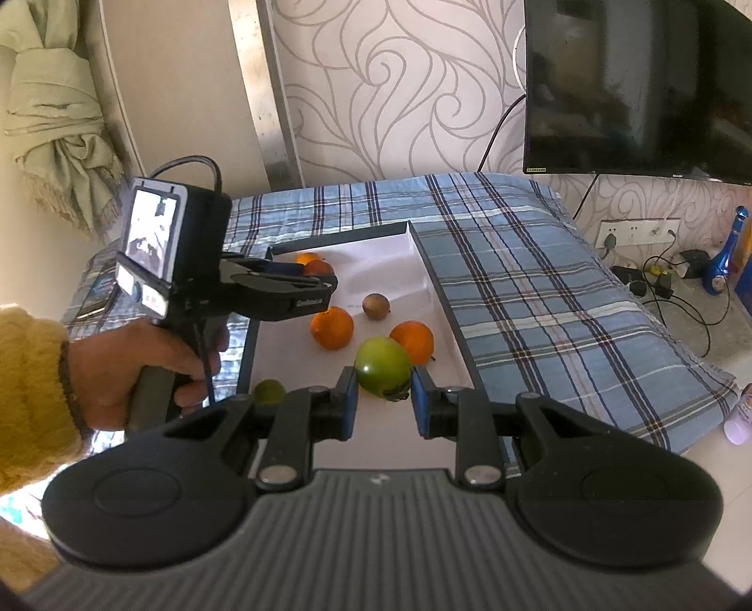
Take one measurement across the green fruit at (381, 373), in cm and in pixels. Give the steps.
Physical size ~ 2.6 cm
Edge pixels: (380, 397), (385, 337)
Size in pixels = sqrt((385 - 380)**2 + (397 - 337)**2) = 60 px
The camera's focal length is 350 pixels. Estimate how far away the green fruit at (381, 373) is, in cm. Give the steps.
Depth = focal length * physical size / size in pixels = 350 * 2.6 / 60 = 15.2 cm
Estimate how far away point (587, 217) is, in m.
0.799
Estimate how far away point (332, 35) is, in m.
0.528
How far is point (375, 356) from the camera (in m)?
0.141
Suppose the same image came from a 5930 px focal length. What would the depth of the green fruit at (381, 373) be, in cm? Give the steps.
Depth = focal length * physical size / size in pixels = 5930 * 2.6 / 60 = 257.0 cm
